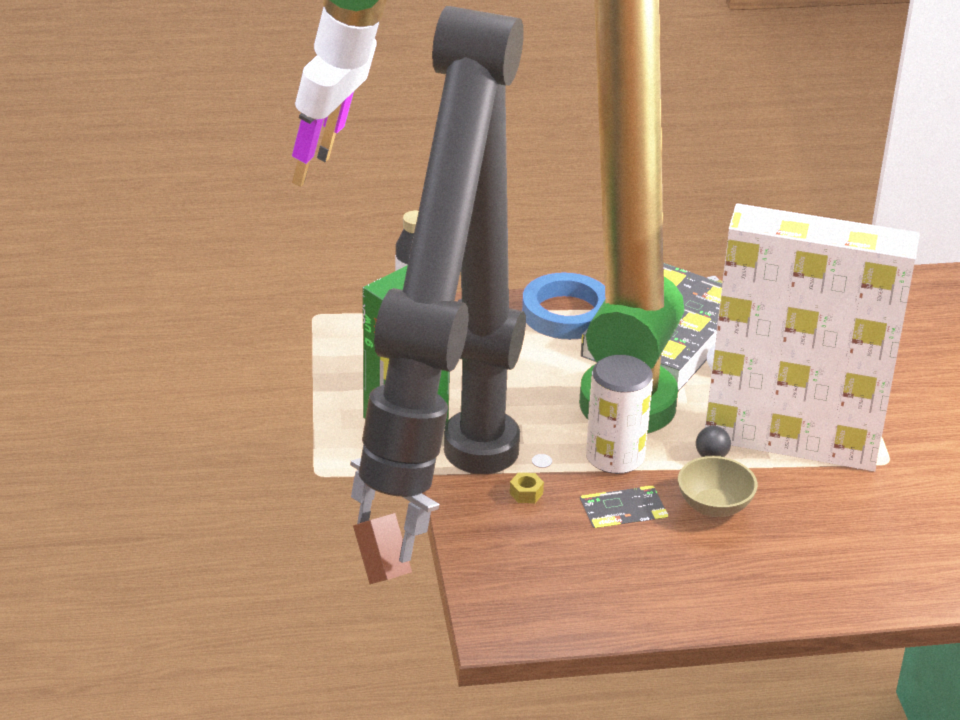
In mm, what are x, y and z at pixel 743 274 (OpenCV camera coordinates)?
(282, -92, 2210)

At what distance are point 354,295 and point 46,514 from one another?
818 mm

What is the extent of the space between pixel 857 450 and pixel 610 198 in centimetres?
40.4

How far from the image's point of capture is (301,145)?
230.8 cm

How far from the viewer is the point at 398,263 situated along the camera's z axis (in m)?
2.493

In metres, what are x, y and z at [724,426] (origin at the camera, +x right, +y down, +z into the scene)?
(0.276, 0.075, 2.333)

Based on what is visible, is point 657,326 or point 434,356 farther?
point 657,326

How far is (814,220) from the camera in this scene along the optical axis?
219.8 centimetres

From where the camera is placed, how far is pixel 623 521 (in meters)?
2.235

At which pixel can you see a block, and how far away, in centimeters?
(381, 548), 197.3 centimeters

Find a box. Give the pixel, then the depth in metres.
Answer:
[809,334], 2.233 metres

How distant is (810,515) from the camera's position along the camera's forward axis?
2254 mm

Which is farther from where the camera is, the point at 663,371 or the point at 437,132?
the point at 663,371

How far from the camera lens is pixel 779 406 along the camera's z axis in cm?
229.8

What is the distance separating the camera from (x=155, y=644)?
3.195 meters

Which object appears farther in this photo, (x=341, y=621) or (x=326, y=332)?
(x=341, y=621)

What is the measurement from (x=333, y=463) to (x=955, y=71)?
167.1 cm

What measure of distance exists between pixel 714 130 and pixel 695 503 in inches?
95.15

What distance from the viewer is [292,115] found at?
4523 mm
